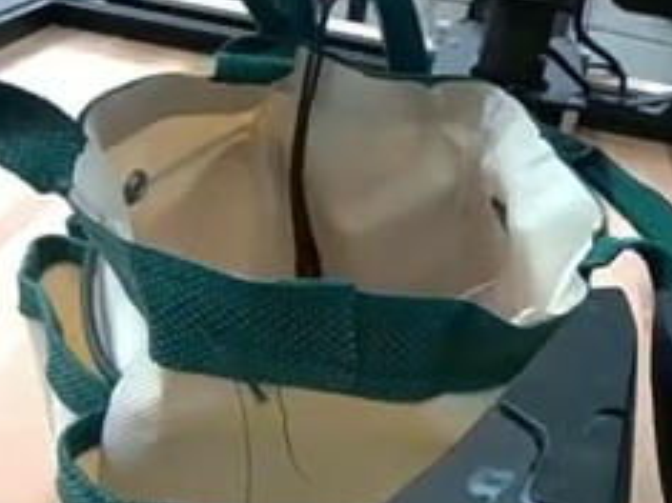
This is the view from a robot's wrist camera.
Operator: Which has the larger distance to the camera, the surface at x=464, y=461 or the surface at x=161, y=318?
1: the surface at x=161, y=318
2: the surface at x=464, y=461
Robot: 1
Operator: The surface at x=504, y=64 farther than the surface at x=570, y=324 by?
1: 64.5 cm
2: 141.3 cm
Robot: 1
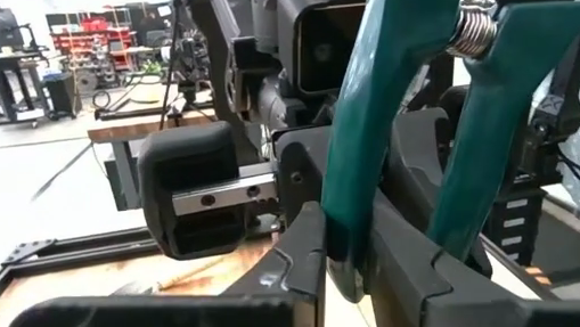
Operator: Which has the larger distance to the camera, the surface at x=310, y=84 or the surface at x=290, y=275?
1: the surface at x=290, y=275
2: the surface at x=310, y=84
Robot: 2
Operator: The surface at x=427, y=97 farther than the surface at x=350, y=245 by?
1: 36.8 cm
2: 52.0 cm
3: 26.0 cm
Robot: 2
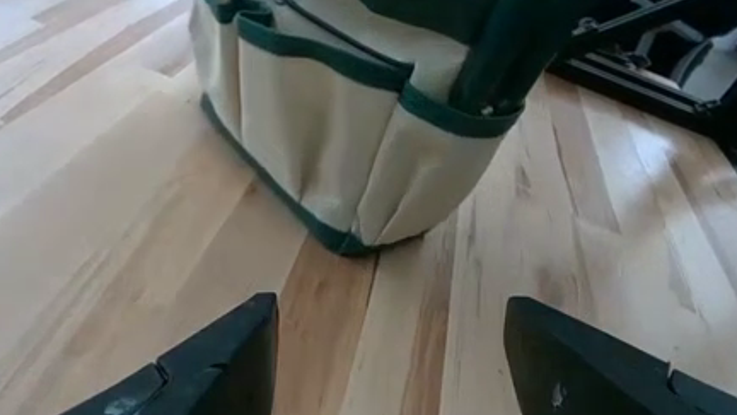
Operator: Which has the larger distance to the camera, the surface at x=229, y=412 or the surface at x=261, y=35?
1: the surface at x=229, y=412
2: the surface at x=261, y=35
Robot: 2
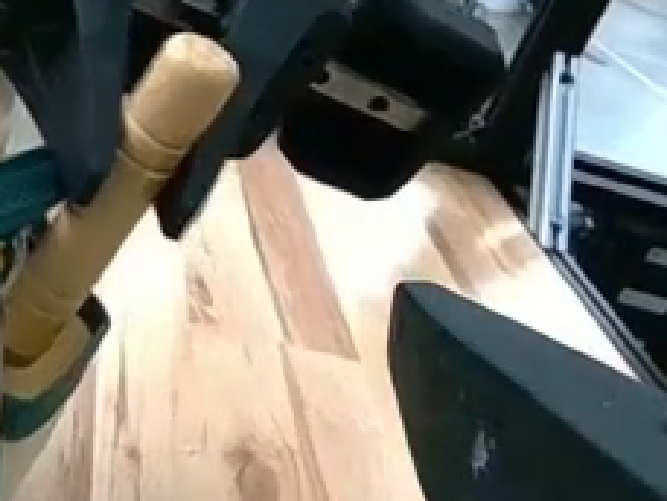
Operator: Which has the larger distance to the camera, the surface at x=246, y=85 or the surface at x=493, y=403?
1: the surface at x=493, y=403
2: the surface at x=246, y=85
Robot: 2
